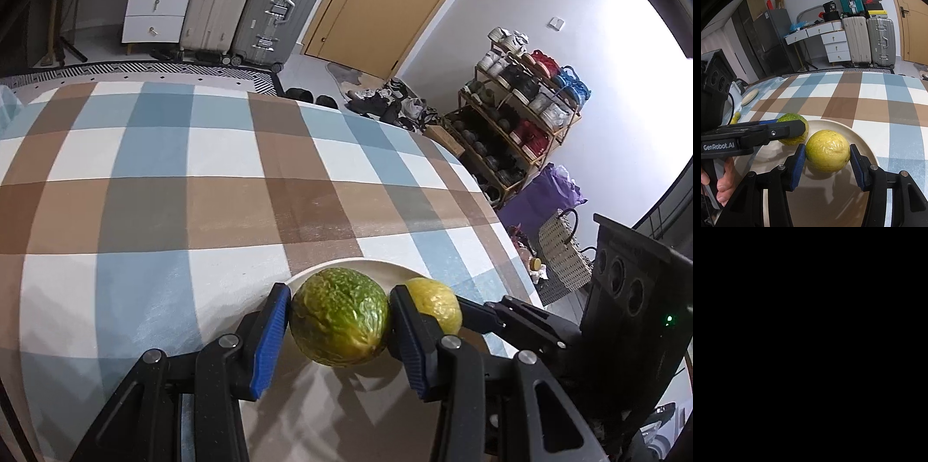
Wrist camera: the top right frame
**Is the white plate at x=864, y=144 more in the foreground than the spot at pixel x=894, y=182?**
No.

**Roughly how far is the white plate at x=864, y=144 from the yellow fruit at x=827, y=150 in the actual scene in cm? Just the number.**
5.4

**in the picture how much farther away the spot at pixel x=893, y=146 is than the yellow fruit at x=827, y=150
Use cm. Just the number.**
2.6

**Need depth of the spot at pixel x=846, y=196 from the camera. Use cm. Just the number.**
9.7

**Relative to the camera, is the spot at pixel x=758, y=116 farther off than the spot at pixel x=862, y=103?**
Yes.

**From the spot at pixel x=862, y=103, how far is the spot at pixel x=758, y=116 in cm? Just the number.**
30.8

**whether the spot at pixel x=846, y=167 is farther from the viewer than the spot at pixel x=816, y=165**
Yes.

